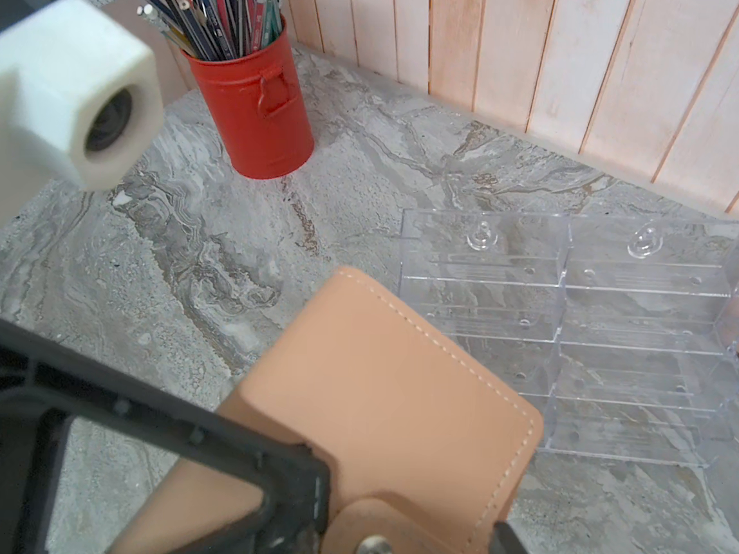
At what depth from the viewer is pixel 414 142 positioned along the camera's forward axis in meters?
0.471

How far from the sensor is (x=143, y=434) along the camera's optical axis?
8.2cm

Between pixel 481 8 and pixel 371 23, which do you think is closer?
pixel 481 8

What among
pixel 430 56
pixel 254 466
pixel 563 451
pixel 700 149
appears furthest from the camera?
pixel 430 56

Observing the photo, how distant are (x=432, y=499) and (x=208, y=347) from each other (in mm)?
295

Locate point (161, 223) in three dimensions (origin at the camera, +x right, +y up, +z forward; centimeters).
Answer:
(-20.1, 4.7, 44.8)

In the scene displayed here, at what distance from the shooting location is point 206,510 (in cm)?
8.7

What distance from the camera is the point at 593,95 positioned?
0.416 meters

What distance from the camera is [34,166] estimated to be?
10.6 centimetres

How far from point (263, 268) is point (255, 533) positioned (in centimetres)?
32.4

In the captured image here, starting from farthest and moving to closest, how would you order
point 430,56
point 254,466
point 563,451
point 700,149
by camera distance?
1. point 430,56
2. point 700,149
3. point 563,451
4. point 254,466

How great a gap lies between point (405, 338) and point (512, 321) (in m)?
0.245

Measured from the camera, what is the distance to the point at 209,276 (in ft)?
1.307

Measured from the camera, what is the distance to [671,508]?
238 millimetres

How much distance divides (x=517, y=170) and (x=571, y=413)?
9.29 inches

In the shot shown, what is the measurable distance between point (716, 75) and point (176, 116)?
0.560 meters

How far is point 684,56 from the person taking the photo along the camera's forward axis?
13.66 inches

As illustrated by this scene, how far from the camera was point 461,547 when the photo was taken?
93 millimetres

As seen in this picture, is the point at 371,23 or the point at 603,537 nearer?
the point at 603,537

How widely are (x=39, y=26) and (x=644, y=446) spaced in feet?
1.088

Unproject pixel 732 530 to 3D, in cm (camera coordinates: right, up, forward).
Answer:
(21.3, -13.8, 22.7)

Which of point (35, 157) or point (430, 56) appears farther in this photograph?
point (430, 56)

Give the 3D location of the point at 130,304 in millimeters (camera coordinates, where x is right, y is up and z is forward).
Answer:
(-203, -23, 391)
